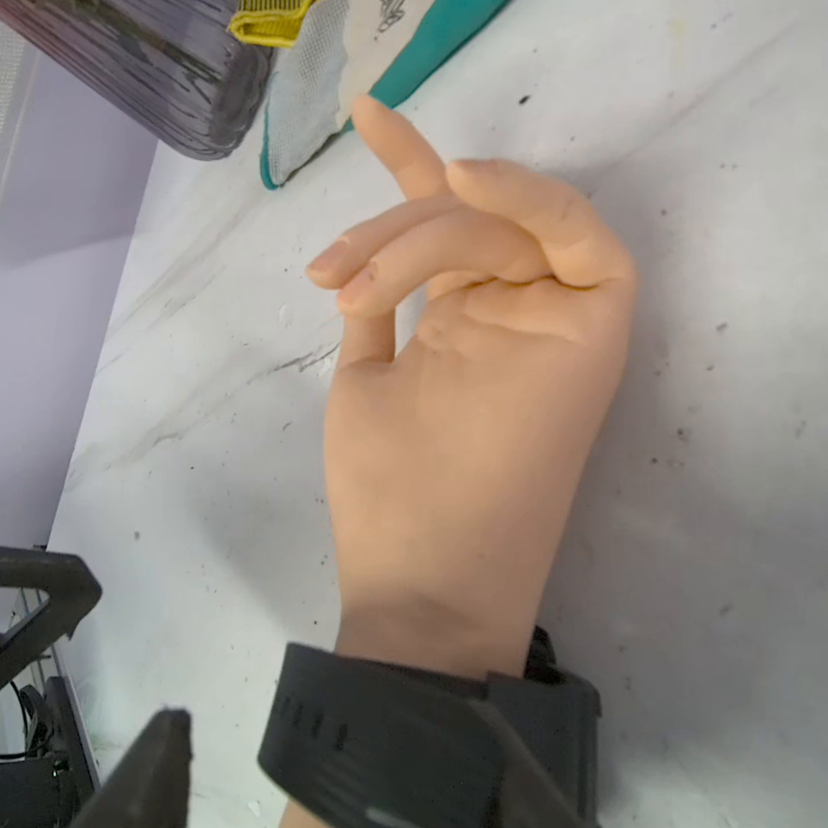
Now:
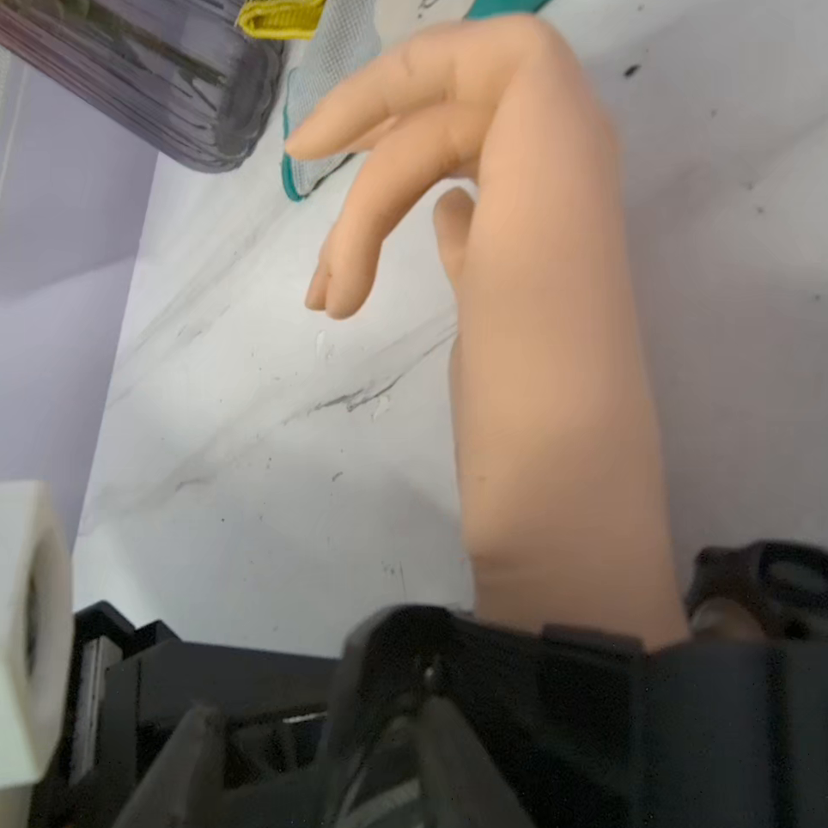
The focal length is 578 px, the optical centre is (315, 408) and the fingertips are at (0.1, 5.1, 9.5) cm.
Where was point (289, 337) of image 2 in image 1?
[257, 309]
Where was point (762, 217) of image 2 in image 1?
[594, 221]
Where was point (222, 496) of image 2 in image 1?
[193, 448]
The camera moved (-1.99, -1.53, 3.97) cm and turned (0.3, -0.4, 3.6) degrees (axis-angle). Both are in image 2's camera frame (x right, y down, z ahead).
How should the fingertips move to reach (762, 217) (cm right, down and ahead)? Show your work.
In image 1: (594, 221)
Lens distortion: small
With the camera's turn undone = (594, 221) rotated by (-0.3, 0.4, -3.6) degrees = (586, 206)
Parallax in x = 586 - 762 = -176 px
Pixels from centre = 586 - 315 = 271 px
Depth = (focal length * move right - pixels from centre * move ahead) / parallax = (578 * (-1.99) - 271 * 3.97) / (-176) = (-1150.22 - 1075.87) / (-176) = -2226.09 / (-176) = 12.6 cm
Right of the camera ~ 9.7 cm
Down from the camera ~ -3.9 cm
From the fingertips = (right, down, depth) - fingertips = (9.7, -3.9, 12.6) - (0.1, 5.1, 9.5) = (9.6, -9.0, 3.1) cm
If I closed now, would that point be between the fingertips? no
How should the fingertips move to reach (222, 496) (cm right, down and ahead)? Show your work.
In image 1: (193, 448)
Lens distortion: small, but non-square pixels can throw off triangulation
Depth by eye ~ 31.8 cm
Right of the camera ~ -5.1 cm
Down from the camera ~ 4.5 cm
From the fingertips = (right, down, depth) - fingertips = (-5.1, 4.5, 31.8) - (0.1, 5.1, 9.5) = (-5.2, -0.6, 22.3) cm
If I closed now, would that point be between the fingertips? no
